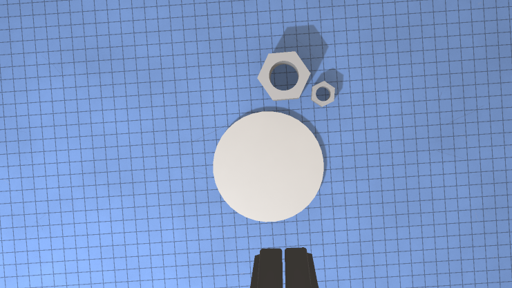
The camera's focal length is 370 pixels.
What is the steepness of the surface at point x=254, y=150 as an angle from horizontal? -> approx. 0 degrees
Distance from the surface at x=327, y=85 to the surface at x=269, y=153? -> approx. 3 inches
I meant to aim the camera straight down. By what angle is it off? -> approx. 7 degrees
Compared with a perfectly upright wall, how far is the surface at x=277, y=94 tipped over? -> approx. 90 degrees
